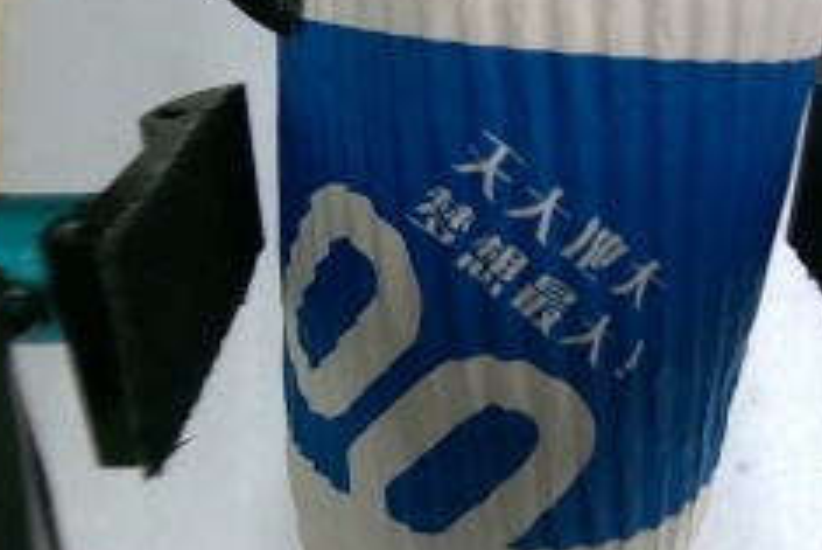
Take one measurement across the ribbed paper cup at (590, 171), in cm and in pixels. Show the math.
True size ≈ 5.1 cm
Edges: (281, 171), (788, 171)
Size in pixels = 788 - 281 = 507 px
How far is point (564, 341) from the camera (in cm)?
6.9
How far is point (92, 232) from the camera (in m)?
0.065
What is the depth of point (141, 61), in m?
0.201
